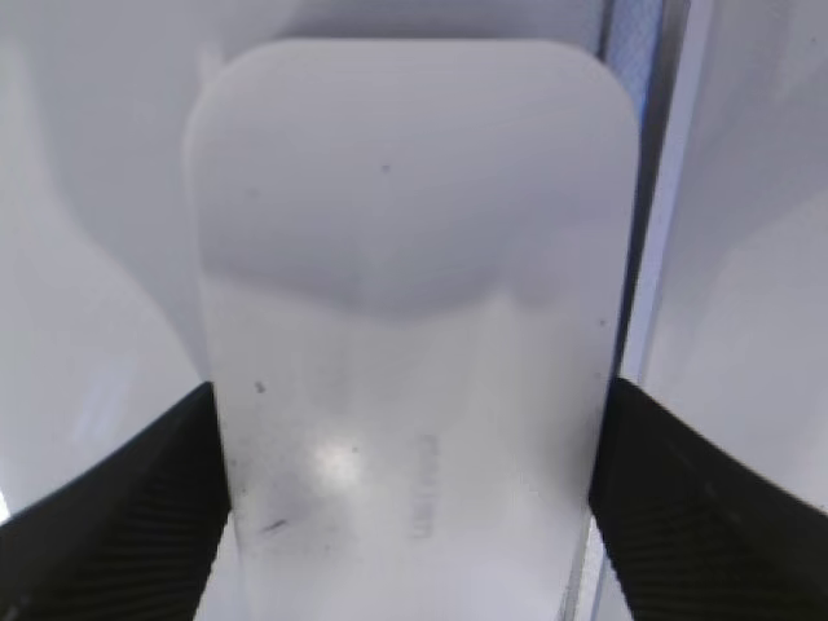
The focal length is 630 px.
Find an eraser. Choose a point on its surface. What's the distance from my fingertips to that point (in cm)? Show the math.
Where the fingertips would meet: at (411, 419), depth ≈ 12.1 cm
Eraser: at (408, 259), depth ≈ 9.4 cm
Ahead = object depth − fingertip depth = 9.4 − 12.1 = -2.7 cm
Right of the fingertips ≈ 0.0 cm
Down from the fingertips ≈ -2.9 cm
Distance = √(ahead² + right² + down²) = √((-2.7)² + 0.0² + (-2.9)²) = 4.0 cm
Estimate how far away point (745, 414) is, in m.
0.172
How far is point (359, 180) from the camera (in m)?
0.088
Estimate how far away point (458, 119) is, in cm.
8.6
